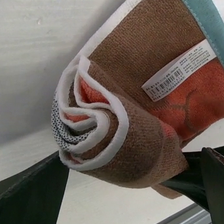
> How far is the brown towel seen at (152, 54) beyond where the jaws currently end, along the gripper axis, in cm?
Approximately 5.9 cm.
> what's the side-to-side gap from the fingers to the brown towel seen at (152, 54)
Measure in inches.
Maybe 0.4 in to the right.
